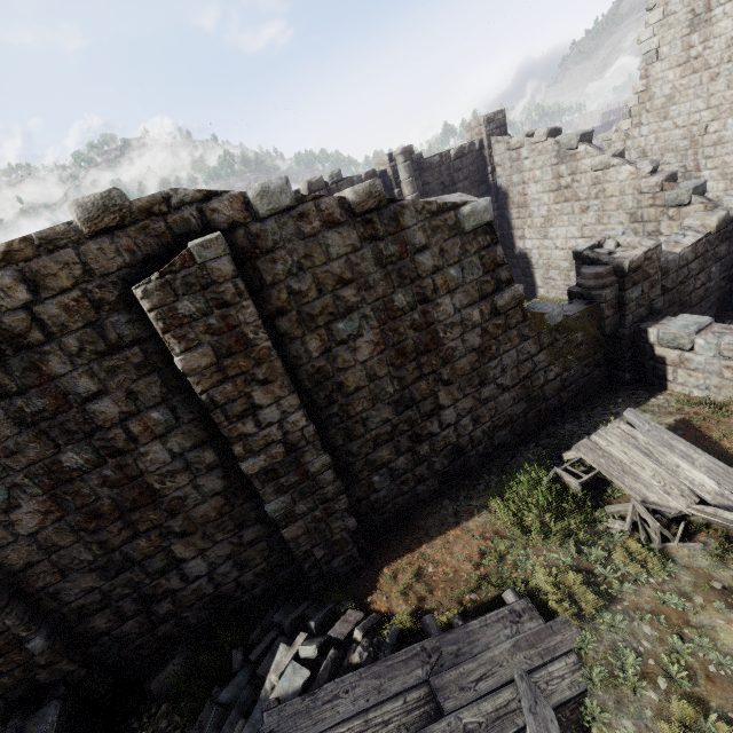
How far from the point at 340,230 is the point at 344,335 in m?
1.74

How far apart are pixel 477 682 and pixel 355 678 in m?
1.54

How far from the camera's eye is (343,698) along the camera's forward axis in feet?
14.4

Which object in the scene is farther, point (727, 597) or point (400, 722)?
point (727, 597)

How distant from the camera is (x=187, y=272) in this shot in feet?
16.1

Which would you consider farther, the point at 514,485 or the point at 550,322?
the point at 550,322

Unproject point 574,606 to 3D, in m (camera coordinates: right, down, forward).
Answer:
(3.11, 3.59, 5.48)

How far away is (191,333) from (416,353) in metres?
4.04

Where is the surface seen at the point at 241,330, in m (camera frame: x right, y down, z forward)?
(-1.84, -0.53, 5.39)

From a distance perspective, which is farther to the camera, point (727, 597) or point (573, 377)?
point (573, 377)

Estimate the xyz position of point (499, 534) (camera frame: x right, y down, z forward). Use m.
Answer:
(2.60, 3.27, 7.15)

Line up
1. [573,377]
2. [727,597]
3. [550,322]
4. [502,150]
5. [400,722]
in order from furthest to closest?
1. [502,150]
2. [573,377]
3. [550,322]
4. [727,597]
5. [400,722]

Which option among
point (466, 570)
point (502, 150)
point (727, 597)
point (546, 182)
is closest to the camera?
point (727, 597)

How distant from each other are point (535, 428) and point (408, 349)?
4584 mm

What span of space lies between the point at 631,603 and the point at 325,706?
4569 mm

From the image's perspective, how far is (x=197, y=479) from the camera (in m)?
6.15

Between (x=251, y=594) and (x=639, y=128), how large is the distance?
72.8ft

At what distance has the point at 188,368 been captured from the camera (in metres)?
5.22

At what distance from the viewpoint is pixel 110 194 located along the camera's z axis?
460 cm

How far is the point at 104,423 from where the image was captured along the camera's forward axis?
211 inches

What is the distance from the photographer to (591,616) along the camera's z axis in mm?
5438

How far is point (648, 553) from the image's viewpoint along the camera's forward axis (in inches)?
230

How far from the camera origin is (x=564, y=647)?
512cm
